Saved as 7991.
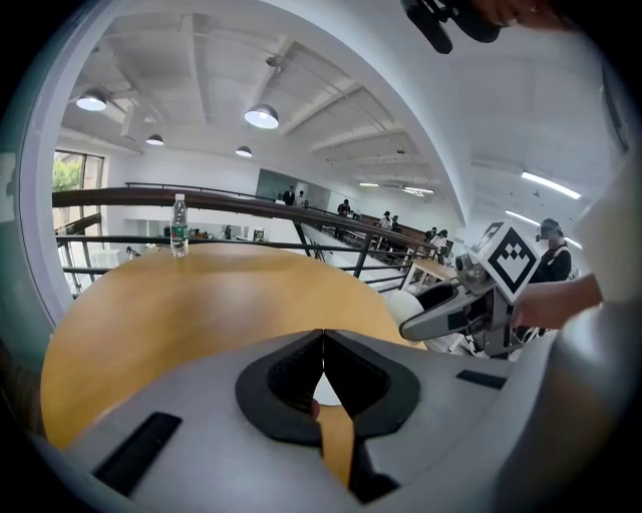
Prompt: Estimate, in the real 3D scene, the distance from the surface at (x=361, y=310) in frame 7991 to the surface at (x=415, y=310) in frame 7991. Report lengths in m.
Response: distance from the surface at (x=361, y=310) in frame 7991 to the surface at (x=415, y=310) in frame 7991 is roughly 0.32 m

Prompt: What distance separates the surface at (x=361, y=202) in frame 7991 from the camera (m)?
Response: By my estimate, the surface at (x=361, y=202) in frame 7991 is 6.17 m from the camera.

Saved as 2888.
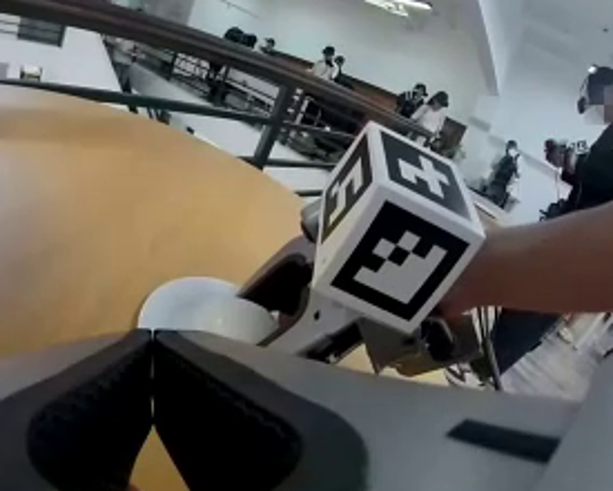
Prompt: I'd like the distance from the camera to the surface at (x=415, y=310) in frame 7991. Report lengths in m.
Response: The camera's distance to the surface at (x=415, y=310) in frame 7991 comes out to 0.17 m.

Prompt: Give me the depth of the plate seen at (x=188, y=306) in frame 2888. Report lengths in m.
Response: Relative to the camera, the plate seen at (x=188, y=306) in frame 2888 sits at a depth of 0.29 m.

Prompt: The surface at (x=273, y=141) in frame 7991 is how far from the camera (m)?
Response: The surface at (x=273, y=141) in frame 7991 appears at a camera distance of 4.91 m.

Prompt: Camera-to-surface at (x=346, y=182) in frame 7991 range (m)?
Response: The range from the camera to the surface at (x=346, y=182) in frame 7991 is 6.22 m.

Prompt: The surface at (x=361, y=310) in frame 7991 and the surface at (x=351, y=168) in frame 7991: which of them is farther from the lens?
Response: Comparing the surface at (x=351, y=168) in frame 7991 and the surface at (x=361, y=310) in frame 7991, the more distant object is the surface at (x=351, y=168) in frame 7991.

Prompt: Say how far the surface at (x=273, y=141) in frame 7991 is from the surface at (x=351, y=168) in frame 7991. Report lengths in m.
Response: Between the surface at (x=273, y=141) in frame 7991 and the surface at (x=351, y=168) in frame 7991, the distance is 3.43 m.

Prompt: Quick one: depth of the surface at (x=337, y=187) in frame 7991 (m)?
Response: The surface at (x=337, y=187) in frame 7991 is at a depth of 6.37 m.

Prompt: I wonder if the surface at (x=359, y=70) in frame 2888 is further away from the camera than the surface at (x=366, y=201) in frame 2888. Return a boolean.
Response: True

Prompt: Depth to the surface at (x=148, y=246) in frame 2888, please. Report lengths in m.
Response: Measured from the camera, the surface at (x=148, y=246) in frame 2888 is 0.33 m away.

